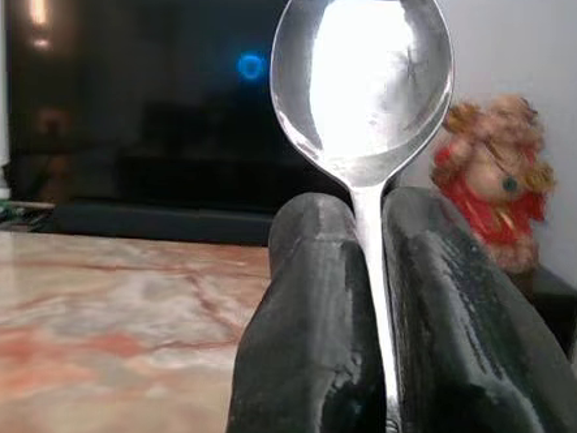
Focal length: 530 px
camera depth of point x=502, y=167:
140.1 cm
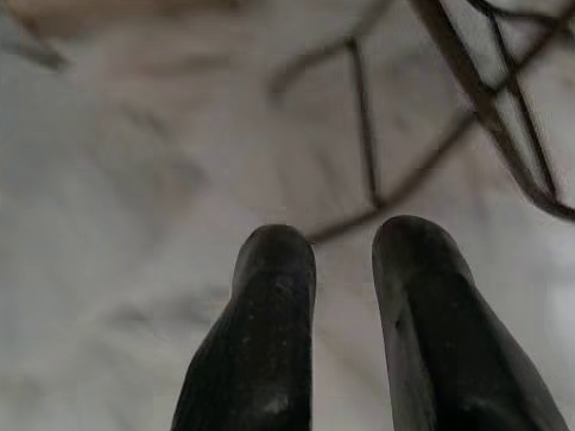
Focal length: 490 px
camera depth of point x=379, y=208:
83.5 cm
